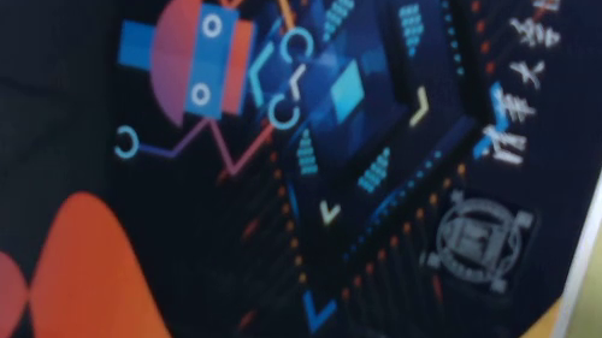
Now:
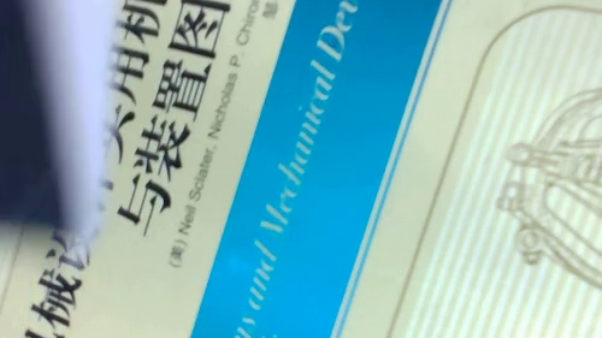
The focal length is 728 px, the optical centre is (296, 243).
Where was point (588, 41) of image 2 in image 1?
out of view
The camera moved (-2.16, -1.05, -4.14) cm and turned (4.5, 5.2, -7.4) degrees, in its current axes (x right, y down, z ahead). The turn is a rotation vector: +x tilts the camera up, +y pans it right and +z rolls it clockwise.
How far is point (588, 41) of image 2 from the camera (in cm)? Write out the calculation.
In image 1: out of view, so can't triangulate
Estimated depth ≈ 17.8 cm
